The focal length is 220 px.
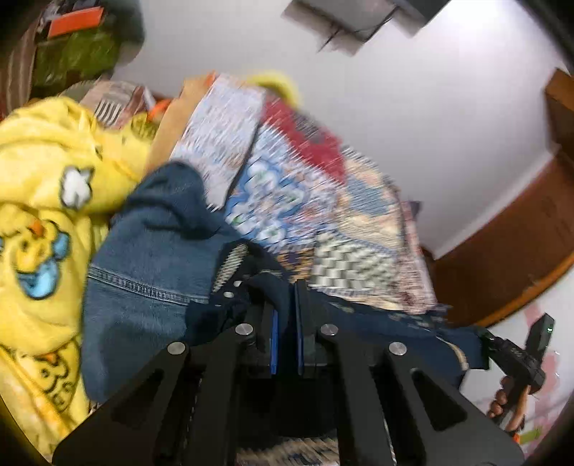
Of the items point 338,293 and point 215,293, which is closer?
point 215,293

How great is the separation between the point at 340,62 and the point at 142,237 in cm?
114.9

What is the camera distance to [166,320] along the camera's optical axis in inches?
7.16

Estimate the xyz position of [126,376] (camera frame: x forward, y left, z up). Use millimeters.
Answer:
(121, 141, -128)

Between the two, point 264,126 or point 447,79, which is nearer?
point 264,126

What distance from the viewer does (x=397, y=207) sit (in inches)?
20.75

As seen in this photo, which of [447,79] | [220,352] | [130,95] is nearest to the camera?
[220,352]

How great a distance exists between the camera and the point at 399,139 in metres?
1.15

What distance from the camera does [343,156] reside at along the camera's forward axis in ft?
1.72

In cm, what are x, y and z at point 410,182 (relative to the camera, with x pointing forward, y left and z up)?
(137.5, -87.9, 34.9)

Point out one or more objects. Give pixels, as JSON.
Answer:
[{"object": "large navy patterned garment", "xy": [387, 322]}, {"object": "yellow cartoon blanket", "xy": [39, 200]}]

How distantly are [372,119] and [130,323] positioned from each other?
1.33m

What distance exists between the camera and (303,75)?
36.07 inches

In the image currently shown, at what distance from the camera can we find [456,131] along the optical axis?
3.318ft

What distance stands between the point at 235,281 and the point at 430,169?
156.0cm

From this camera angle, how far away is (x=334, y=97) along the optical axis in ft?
3.28

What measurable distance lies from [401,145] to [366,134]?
0.25 m

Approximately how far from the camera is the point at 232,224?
0.32 meters
